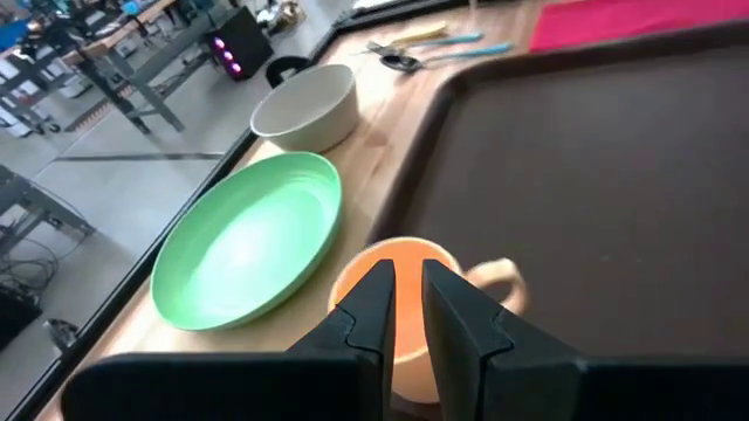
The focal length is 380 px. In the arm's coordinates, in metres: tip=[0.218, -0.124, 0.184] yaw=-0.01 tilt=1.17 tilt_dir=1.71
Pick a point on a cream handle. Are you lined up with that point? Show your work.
Cream handle: at (493, 273)
Spot straight below the gripper: below the image
Error right in the image: about 0.026 m
Error up in the image: about 0.082 m
Image right, in the arm's axes = (cos(yaw), sin(yaw)) = (cos(-0.01), sin(-0.01)) = (1.000, -0.010)
Image up, in the arm's axes = (-sin(yaw), cos(yaw)) = (0.010, 1.000)
Move = error right * image right + error up * image up = 0.026 * (1.000, -0.010) + 0.082 * (0.010, 1.000) = (0.027, 0.082) m
New position = tip + move = (0.218, -0.124) + (0.027, 0.082) = (0.245, -0.042) m
Distance to move = sqrt(0.027^2 + 0.082^2) = 0.086 m
Lined up (within 0.02 m)? 0.086 >= 0.02, so no
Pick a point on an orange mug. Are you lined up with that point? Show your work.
Orange mug: at (404, 249)
Spot straight below the gripper: below the image
Error right in the image: about -0.028 m
Error up in the image: about 0.104 m
Image right, in the arm's axes = (cos(yaw), sin(yaw)) = (cos(-0.01), sin(-0.01)) = (1.000, -0.010)
Image up, in the arm's axes = (-sin(yaw), cos(yaw)) = (0.010, 1.000)
Move = error right * image right + error up * image up = -0.028 * (1.000, -0.010) + 0.104 * (0.010, 1.000) = (-0.027, 0.104) m
New position = tip + move = (0.218, -0.124) + (-0.027, 0.104) = (0.191, -0.020) m
Distance to move = sqrt((-0.027)^2 + 0.104^2) = 0.107 m
Lined up (within 0.02 m)? 0.107 >= 0.02, so no
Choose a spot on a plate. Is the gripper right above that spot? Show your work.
Plate: at (251, 239)
Spot straight below the gripper: below the image
Error right in the image: about -0.253 m
Error up in the image: about 0.258 m
Image right, in the arm's axes = (cos(yaw), sin(yaw)) = (cos(-0.01), sin(-0.01)) = (1.000, -0.010)
Image up, in the arm's axes = (-sin(yaw), cos(yaw)) = (0.010, 1.000)
Move = error right * image right + error up * image up = -0.253 * (1.000, -0.010) + 0.258 * (0.010, 1.000) = (-0.250, 0.261) m
New position = tip + move = (0.218, -0.124) + (-0.250, 0.261) = (-0.032, 0.137) m
Distance to move = sqrt((-0.250)^2 + 0.261^2) = 0.361 m
Lined up (within 0.02 m)? 0.361 >= 0.02, so no
